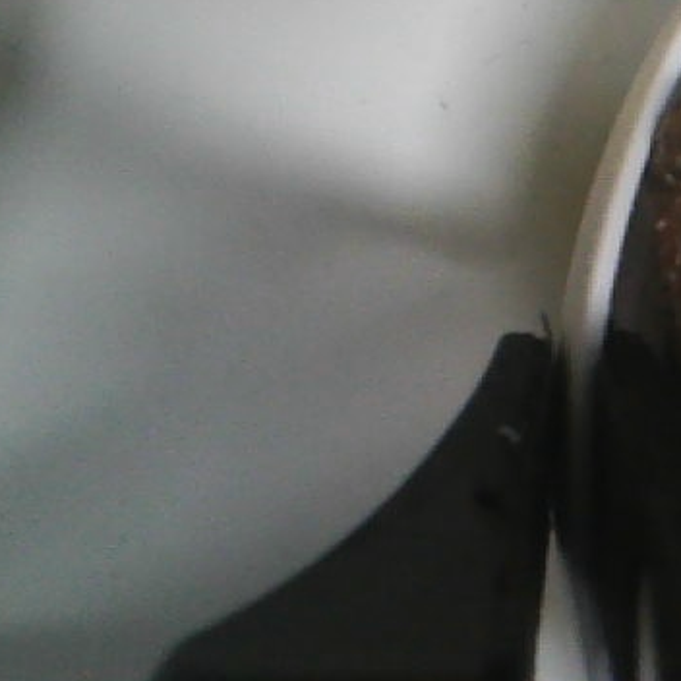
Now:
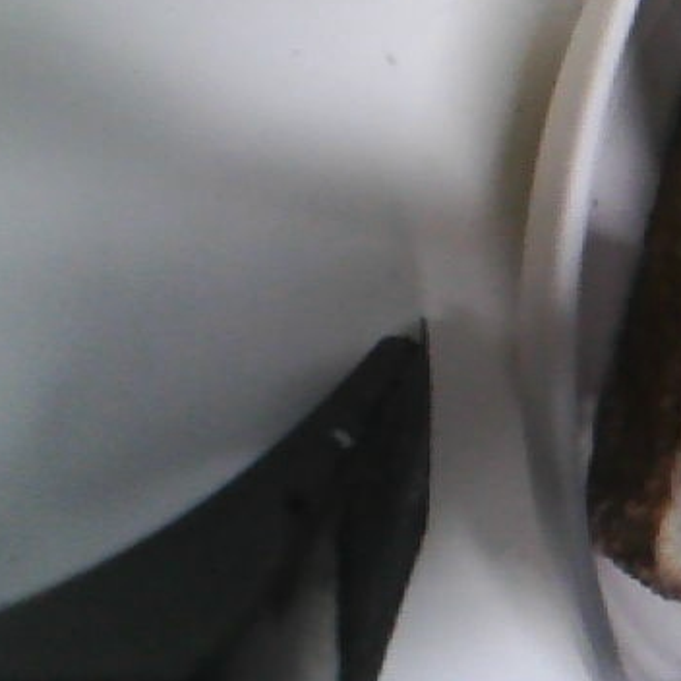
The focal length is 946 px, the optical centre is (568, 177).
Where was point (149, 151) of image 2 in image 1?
[248, 181]
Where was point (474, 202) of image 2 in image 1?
[517, 227]
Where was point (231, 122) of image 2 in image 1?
[313, 157]
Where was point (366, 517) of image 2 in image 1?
on the gripper
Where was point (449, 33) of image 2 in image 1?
[495, 81]
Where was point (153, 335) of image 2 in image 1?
[249, 336]
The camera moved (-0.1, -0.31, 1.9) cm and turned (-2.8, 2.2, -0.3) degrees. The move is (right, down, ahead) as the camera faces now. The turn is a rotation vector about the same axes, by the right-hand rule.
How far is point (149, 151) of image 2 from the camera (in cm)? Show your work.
Match in image 1: (248, 181)
Lens distortion: small
Corrected for the turn = (248, 181) rotated by (2.8, -2.2, 0.3) degrees = (207, 133)
Parallax in x = 207 - 149 = 58 px
Pixels from centre = 207 - 568 = -361 px
Depth = (focal length * move right - pixels from centre * move ahead) / parallax = (946 * (-0.1) - (-361) * 1.9) / 58 = (-94.6 - (-685.9)) / 58 = 591.3 / 58 = 10.2 cm
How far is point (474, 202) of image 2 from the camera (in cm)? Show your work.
Match in image 1: (517, 227)
Lens distortion: small
Corrected for the turn = (517, 227) rotated by (2.8, -2.2, 0.3) degrees = (480, 180)
Parallax in y = 180 - 202 = -22 px
Pixels from centre = 180 - 177 = 3 px
Depth = (focal length * move down - pixels from centre * move ahead) / parallax = (946 * (-0.31) - 3 * 1.9) / (-22) = (-293.26 - 5.7) / (-22) = -298.96 / (-22) = 13.6 cm
